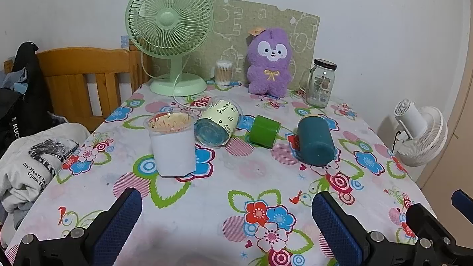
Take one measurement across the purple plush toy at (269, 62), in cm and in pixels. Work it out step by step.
Physical size ≈ 12.1 cm
Opposite edges: (249, 62), (289, 63)
Apparent size = sqrt((289 - 249)^2 + (63 - 62)^2) = 40 px
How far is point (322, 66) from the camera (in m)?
0.524
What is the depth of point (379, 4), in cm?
50.1
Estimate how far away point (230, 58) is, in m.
0.661
